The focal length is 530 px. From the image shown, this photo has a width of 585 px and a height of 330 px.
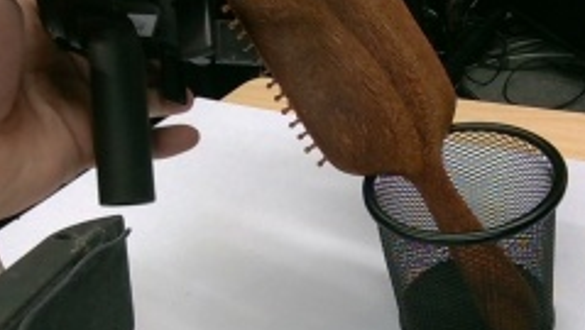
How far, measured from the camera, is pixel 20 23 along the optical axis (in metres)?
0.206

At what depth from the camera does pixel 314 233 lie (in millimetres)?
388

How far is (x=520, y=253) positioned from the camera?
21.6 cm

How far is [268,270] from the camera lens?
368 millimetres

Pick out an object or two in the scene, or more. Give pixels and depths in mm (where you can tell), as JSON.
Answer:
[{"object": "brown wooden paddle hairbrush", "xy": [358, 50], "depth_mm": 252}, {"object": "black wire-mesh cup", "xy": [468, 270]}]

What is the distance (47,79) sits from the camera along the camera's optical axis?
23.4 cm

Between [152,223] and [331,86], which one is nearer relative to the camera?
[331,86]

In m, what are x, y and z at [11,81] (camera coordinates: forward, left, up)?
(0.205, 0.105, 0.031)

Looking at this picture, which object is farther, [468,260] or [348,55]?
[348,55]

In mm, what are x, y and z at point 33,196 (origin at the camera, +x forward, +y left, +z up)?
(223, 107, -14)

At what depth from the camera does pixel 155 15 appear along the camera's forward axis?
0.240 meters

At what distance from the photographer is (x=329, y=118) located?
0.812 ft

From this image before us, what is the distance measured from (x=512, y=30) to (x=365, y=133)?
81.61 inches

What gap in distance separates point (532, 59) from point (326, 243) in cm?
173.7

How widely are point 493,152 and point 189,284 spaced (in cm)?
22.7

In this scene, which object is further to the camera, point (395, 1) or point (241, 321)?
point (241, 321)

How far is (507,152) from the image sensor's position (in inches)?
10.23

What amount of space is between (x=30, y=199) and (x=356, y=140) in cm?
14.2
